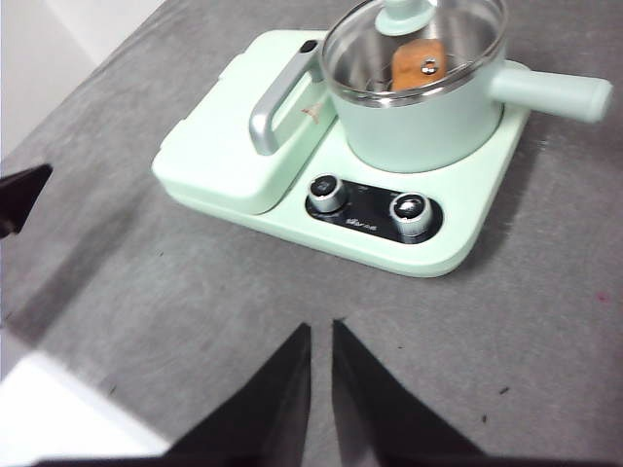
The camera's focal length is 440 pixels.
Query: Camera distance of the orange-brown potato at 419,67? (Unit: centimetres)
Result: 35.4 centimetres.
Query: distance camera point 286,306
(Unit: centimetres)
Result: 42.9 centimetres.
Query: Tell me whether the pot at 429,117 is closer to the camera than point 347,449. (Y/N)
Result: N.
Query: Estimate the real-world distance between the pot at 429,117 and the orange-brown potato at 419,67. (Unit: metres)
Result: 0.042 metres.
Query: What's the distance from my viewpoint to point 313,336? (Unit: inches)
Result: 15.9 inches.
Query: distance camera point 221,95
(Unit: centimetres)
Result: 51.4 centimetres.
